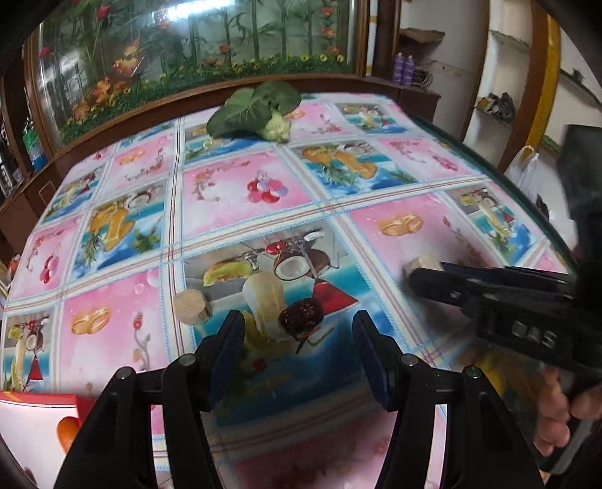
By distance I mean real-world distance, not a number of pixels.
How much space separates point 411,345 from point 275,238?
0.416 ft

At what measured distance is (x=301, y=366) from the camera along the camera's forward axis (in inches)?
4.79

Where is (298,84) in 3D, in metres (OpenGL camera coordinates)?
(0.001, 0.859, -0.948)

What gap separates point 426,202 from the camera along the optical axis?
221mm

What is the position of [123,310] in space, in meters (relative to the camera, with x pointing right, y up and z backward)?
(-0.133, -0.043, -0.137)

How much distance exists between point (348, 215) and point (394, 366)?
15.0 cm

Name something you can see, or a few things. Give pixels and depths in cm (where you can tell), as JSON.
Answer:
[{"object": "tablecloth", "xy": [225, 188], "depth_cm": 22.8}, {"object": "leafy green vegetable", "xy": [259, 110], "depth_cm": 26.7}, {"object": "beige chunk", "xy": [192, 307], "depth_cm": 13.0}, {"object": "dark red fruit", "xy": [301, 315], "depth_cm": 13.1}, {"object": "orange fruit", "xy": [68, 430]}, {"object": "glass cabinet", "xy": [188, 48]}]

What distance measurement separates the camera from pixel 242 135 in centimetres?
32.1

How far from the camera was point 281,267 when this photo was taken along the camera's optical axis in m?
0.165

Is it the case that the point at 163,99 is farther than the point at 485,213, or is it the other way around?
the point at 163,99

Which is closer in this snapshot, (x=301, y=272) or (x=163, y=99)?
(x=301, y=272)

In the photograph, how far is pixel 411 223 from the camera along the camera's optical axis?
19.8 cm

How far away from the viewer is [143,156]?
0.960 ft

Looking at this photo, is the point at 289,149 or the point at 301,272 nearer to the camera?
the point at 301,272

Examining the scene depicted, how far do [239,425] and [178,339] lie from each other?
0.218ft

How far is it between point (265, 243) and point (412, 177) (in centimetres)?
20.2

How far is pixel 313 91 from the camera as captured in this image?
39.30 inches

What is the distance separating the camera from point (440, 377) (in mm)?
65
